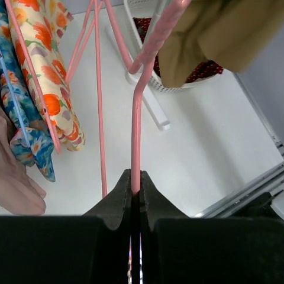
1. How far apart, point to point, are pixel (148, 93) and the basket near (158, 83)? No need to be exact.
approx. 42 mm
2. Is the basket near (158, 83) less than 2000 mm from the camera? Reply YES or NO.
YES
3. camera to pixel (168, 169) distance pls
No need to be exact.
approx. 649 mm
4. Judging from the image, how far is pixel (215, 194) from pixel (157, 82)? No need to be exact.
approx. 362 mm
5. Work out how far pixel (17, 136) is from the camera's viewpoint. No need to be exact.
approx. 271 mm
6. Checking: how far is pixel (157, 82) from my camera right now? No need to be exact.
approx. 652 mm
